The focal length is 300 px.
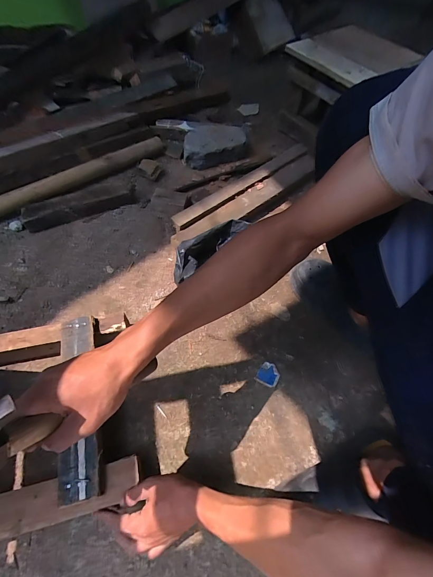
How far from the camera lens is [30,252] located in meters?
0.731

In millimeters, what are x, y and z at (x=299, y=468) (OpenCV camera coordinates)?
(146, 318, 531)

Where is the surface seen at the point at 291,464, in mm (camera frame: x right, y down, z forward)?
(132, 312, 533)

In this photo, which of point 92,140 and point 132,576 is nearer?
point 132,576

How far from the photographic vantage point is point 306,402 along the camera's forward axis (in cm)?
59.6

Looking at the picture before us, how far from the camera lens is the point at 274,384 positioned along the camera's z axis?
23.87 inches

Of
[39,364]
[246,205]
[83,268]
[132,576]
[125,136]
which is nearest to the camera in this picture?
[132,576]

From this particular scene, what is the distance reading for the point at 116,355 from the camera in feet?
0.963

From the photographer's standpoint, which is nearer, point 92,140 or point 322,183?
point 322,183

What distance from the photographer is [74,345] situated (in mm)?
543

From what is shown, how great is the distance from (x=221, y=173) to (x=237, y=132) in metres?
0.190

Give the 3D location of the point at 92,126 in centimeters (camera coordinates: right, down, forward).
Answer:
(-35.6, -46.5, 86.3)

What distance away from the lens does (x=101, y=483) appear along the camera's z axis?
1.501 ft

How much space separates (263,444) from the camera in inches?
21.49

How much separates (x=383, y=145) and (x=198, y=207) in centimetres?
54.4

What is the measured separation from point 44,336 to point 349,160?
22.58 inches

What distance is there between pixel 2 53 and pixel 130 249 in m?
0.734

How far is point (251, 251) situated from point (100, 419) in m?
0.230

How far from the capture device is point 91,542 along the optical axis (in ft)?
1.519

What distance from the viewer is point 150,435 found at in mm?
548

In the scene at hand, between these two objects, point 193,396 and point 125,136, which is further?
point 125,136

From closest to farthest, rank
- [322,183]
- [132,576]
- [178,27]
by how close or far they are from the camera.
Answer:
1. [322,183]
2. [132,576]
3. [178,27]

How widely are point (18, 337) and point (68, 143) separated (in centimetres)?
56.0
